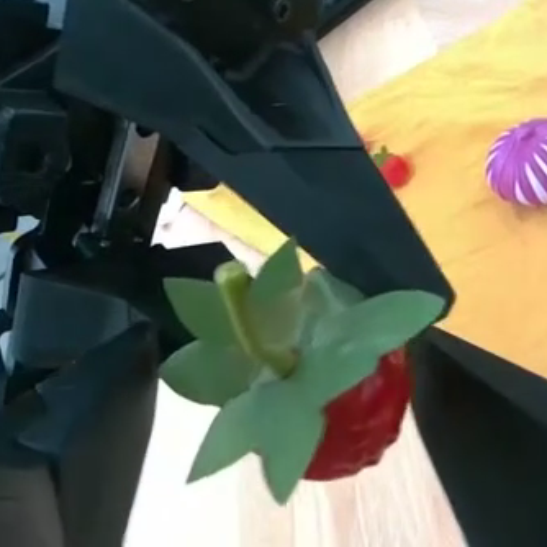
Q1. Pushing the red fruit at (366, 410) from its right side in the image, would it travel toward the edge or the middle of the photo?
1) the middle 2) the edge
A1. 1

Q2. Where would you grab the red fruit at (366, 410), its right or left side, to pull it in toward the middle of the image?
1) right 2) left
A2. 2

